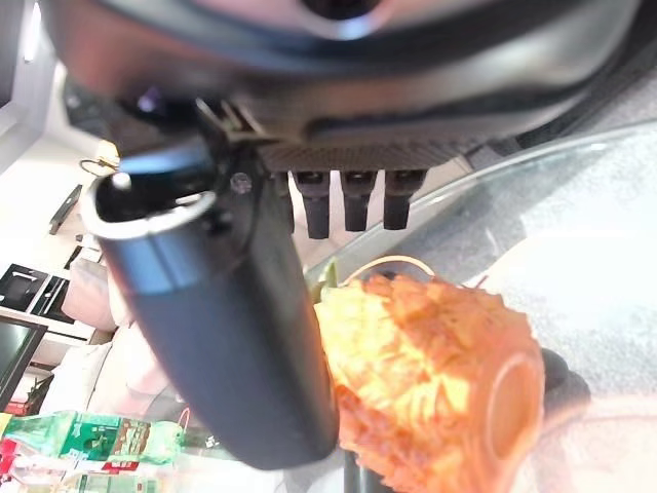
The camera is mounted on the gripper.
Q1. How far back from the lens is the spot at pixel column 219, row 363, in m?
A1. Its depth is about 0.063 m.

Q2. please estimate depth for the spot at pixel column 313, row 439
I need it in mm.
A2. It's roughly 83 mm from the lens.

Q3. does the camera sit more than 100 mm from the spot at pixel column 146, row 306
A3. no

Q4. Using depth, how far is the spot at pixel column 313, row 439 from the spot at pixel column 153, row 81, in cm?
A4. ~8.7 cm

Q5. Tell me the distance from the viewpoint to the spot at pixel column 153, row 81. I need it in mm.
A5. Close to 47 mm.

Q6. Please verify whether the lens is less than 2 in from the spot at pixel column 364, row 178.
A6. no

